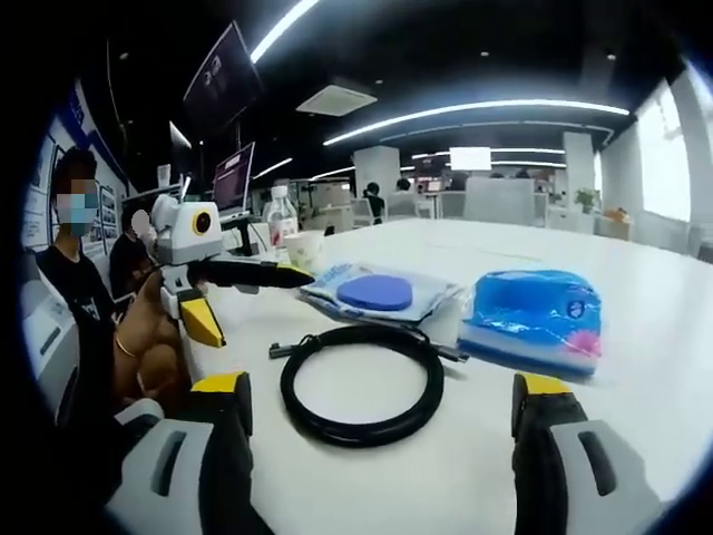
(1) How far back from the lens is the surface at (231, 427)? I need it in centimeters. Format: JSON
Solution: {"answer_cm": 5}
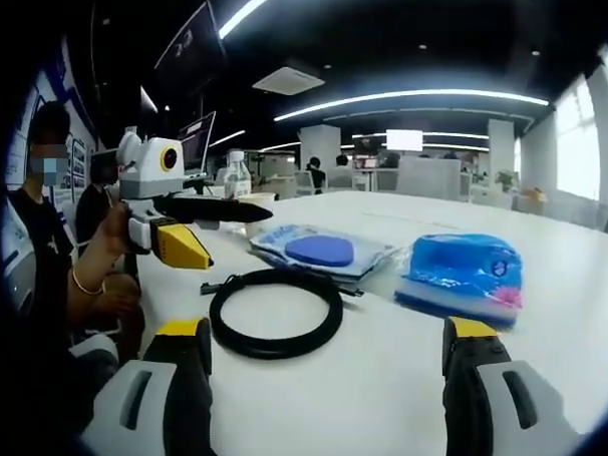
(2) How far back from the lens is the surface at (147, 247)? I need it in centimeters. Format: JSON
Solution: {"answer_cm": 14}
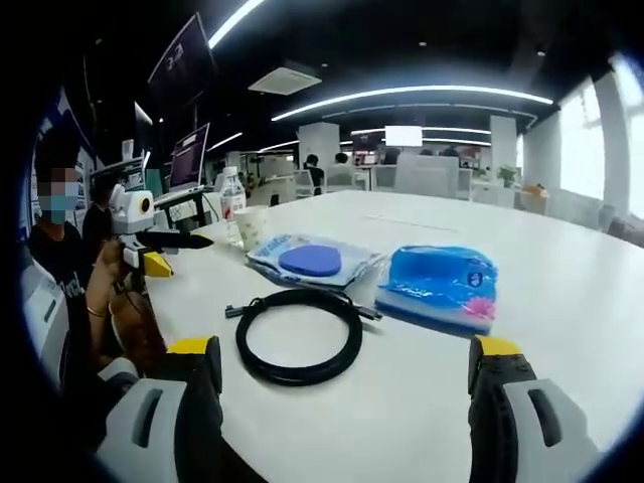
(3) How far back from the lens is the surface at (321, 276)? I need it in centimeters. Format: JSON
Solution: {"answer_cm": 25}
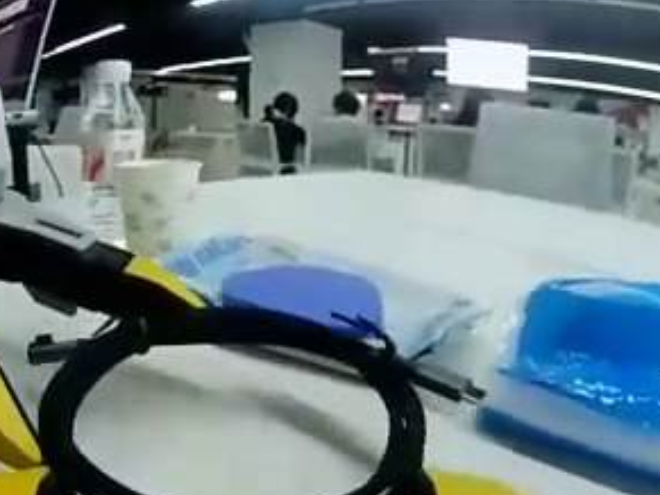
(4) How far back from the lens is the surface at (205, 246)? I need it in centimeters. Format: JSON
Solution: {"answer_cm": 37}
